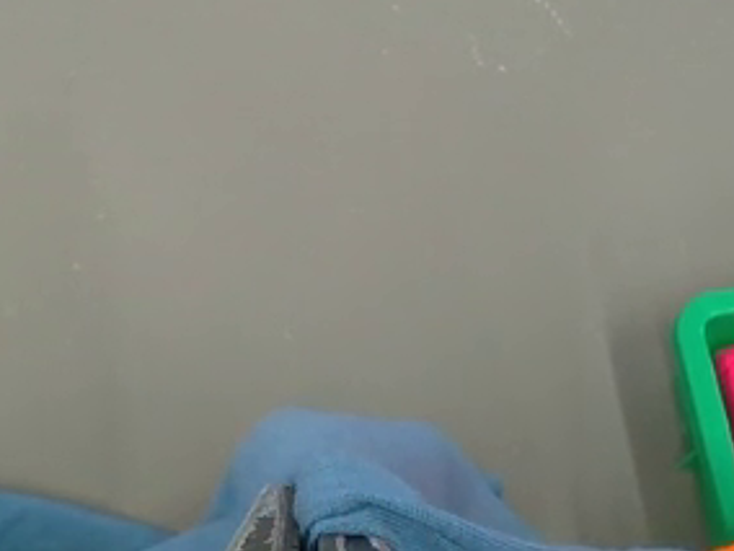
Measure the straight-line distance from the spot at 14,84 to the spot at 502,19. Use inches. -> 10 inches
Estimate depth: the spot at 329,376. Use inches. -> 19 inches
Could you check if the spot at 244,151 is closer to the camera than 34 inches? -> yes
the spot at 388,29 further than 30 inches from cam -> no
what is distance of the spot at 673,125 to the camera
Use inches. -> 21 inches
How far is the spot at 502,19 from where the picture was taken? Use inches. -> 22 inches
